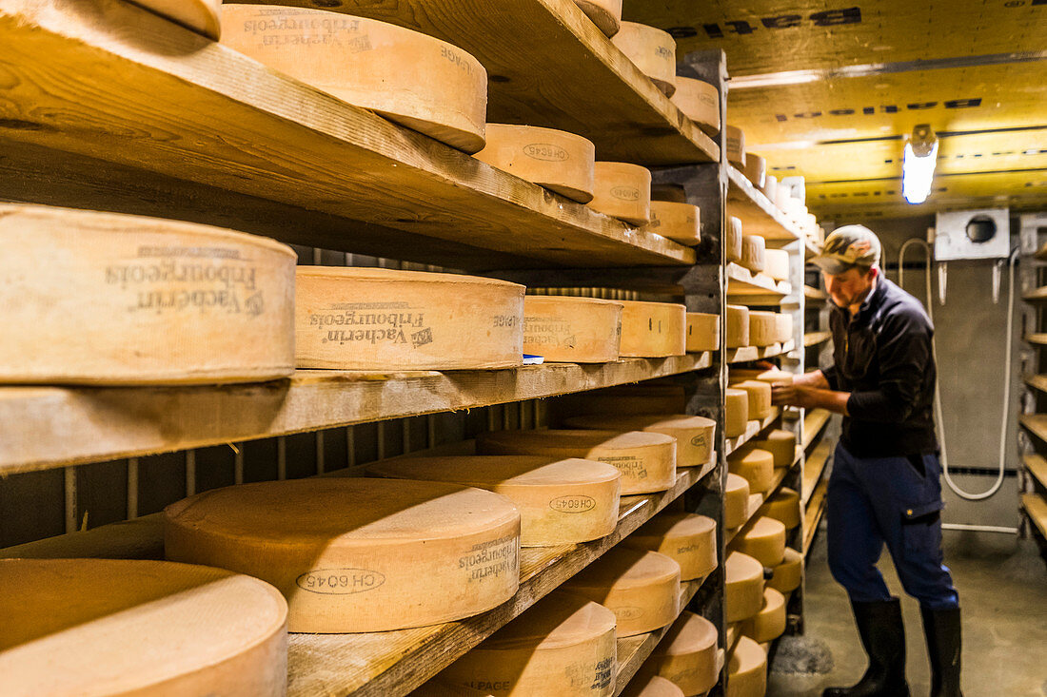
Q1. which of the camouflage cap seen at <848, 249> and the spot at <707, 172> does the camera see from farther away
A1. The camouflage cap seen at <848, 249>

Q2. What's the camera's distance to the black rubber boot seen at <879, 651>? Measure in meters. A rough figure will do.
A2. 4.2 m

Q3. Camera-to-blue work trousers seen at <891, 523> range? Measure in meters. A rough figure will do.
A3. 4.1 m

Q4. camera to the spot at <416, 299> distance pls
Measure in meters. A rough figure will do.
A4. 2.1 m

